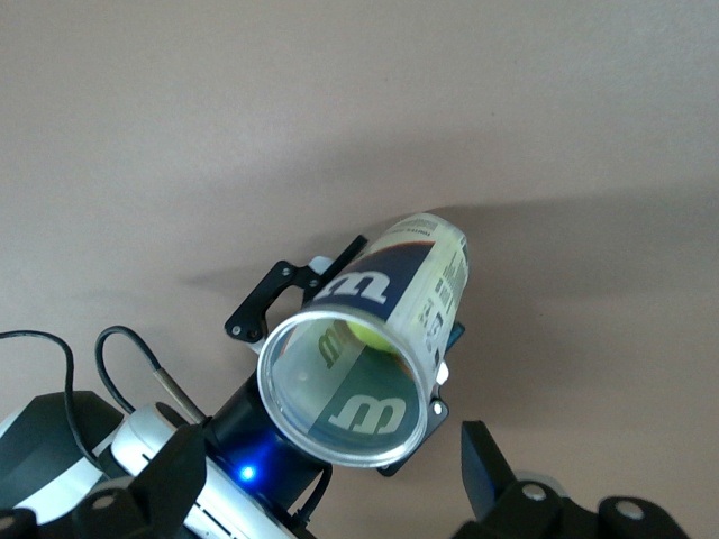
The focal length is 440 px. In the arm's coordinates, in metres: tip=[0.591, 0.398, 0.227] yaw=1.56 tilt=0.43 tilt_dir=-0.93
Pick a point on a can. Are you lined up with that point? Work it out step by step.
Can: pixel (348, 370)
Where the gripper would land: (440, 248)
Gap right in the picture ~ -0.019 m
Gap up in the picture ~ -0.017 m
Picture right, in the arm's axes = (cos(yaw), sin(yaw)) = (cos(1.56), sin(1.56)) = (0.011, 1.000)
Picture up, in the arm's axes = (-sin(yaw), cos(yaw)) = (-1.000, 0.011)
Move = gap right * picture right + gap up * picture up = -0.019 * (0.011, 1.000) + (-0.017) * (-1.000, 0.011) = (0.017, -0.019) m
Goal = tip + move = (0.591, 0.398) + (0.017, -0.019) = (0.608, 0.379) m
Length of the move = sqrt(0.017**2 + (-0.019)**2) = 0.025 m
Lined up (within 0.02 m)? 0.025 >= 0.02, so no
